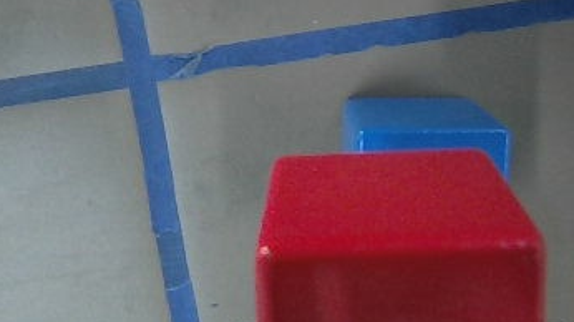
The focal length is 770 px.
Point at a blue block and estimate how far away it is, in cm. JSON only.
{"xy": [430, 131], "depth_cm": 24.1}
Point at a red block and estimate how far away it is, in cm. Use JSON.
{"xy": [400, 312], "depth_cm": 13.4}
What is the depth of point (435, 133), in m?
0.241
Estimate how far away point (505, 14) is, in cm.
28.4
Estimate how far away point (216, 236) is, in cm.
29.2
